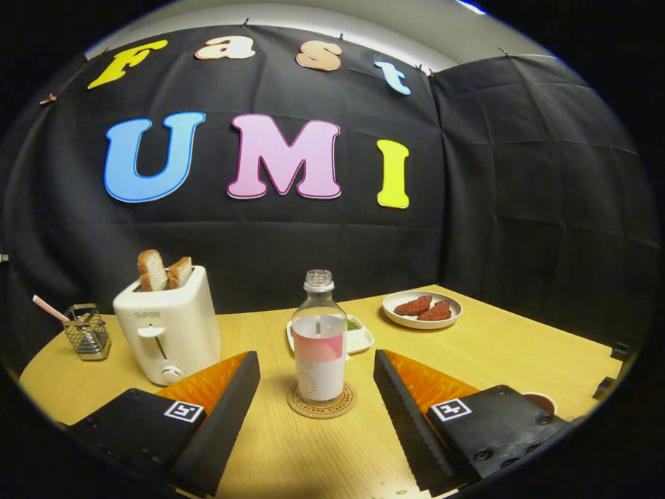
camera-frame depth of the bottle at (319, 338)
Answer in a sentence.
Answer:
Looking through the camera, the bottle at (319, 338) is about 8.2 in away.
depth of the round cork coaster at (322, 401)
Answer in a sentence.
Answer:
Looking through the camera, the round cork coaster at (322, 401) is about 9.3 in away.
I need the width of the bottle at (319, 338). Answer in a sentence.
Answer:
The bottle at (319, 338) has a width of 2.0 in.
